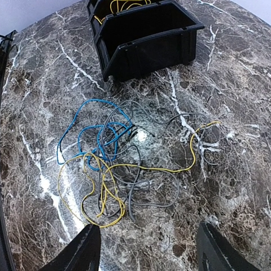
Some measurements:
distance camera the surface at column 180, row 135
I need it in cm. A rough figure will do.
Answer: It's about 27 cm away.
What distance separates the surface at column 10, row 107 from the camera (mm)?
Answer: Estimated at 368 mm.
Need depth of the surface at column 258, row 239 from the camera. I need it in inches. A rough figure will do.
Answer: 7 in, roughly.
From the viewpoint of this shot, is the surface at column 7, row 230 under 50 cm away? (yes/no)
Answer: yes
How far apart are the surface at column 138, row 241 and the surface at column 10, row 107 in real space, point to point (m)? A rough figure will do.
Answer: Approximately 0.38 m.
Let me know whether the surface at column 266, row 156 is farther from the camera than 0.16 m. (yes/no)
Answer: yes
